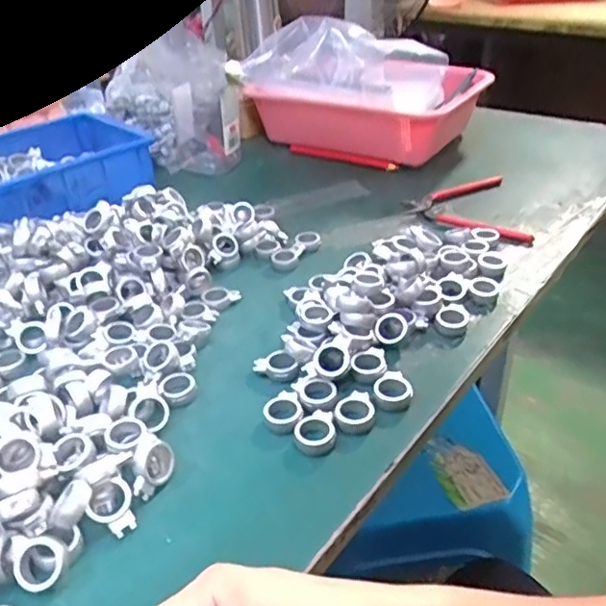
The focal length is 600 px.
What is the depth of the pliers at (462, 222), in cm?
63.4
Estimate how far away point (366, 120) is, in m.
0.745
